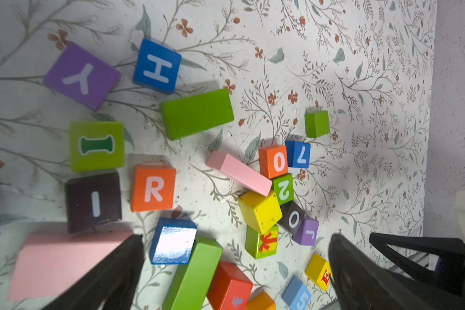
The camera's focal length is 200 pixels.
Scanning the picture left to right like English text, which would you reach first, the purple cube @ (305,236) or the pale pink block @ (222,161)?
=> the pale pink block
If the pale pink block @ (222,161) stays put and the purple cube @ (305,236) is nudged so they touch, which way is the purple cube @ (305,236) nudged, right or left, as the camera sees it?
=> left
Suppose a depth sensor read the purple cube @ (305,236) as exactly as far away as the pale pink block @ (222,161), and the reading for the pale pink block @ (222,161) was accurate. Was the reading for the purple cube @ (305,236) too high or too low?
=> too low
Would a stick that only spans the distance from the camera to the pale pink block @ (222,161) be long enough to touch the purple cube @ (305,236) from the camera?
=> no
